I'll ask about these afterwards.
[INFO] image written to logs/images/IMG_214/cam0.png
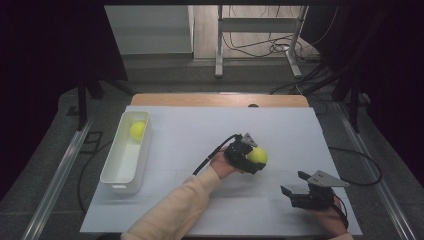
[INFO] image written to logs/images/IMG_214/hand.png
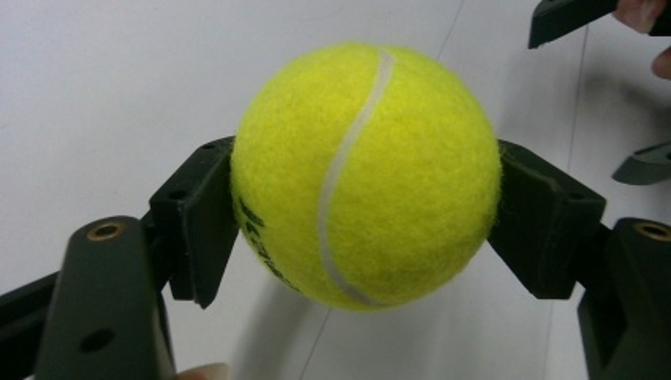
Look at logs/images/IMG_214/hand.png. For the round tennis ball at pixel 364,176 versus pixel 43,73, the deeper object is pixel 43,73.
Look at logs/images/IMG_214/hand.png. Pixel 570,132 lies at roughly 21 cm from the camera.
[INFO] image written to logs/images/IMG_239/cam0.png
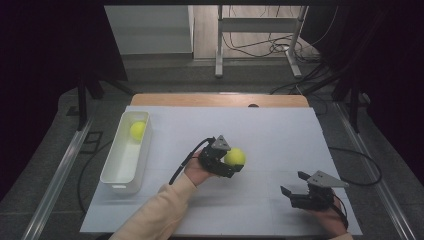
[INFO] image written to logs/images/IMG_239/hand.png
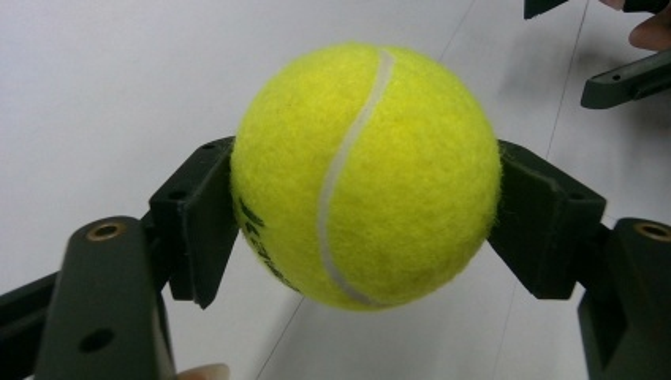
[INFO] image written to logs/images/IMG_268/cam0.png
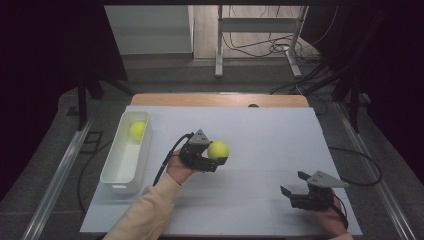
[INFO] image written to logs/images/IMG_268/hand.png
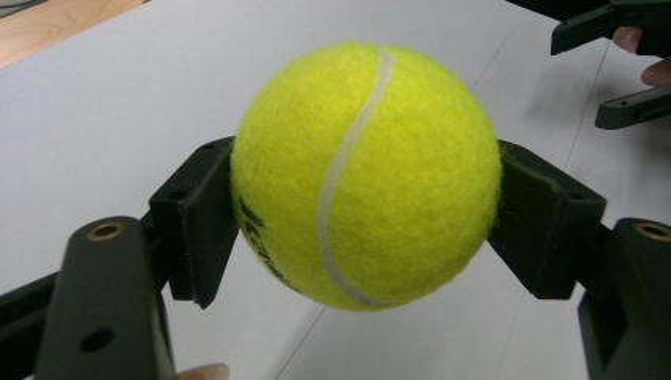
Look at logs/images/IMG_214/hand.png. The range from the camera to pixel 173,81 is 19 cm.
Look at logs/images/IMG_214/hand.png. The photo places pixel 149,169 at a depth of 16 cm.
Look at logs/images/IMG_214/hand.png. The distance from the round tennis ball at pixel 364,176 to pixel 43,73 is 21 cm.
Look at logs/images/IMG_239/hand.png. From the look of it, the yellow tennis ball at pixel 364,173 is 6 cm from the camera.
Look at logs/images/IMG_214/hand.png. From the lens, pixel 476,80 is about 22 cm away.
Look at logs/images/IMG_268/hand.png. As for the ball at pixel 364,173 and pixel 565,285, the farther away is pixel 565,285.
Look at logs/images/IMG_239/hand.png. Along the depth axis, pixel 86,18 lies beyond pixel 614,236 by 17 cm.
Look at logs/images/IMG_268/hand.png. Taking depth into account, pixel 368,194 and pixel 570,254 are 5 cm apart.
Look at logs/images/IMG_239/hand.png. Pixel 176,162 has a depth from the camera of 19 cm.
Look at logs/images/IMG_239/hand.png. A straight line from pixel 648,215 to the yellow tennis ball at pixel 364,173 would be 24 cm long.
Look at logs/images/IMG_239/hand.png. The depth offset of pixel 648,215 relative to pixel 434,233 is 15 cm.
